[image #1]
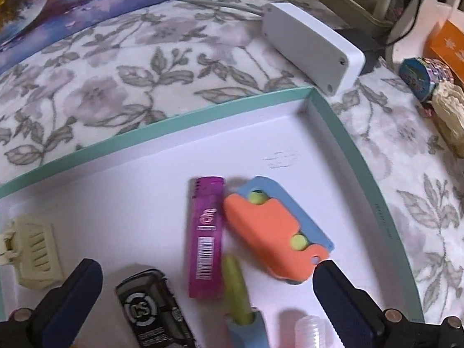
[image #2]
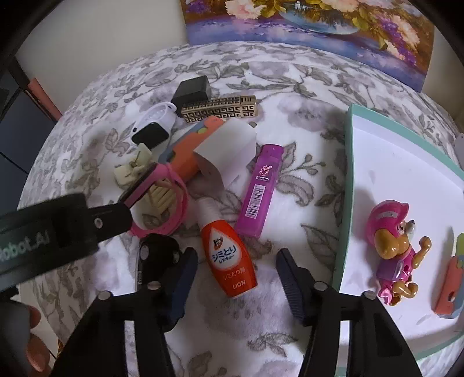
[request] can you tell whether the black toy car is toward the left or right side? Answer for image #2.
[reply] Left.
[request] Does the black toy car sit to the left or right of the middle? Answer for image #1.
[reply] Left.
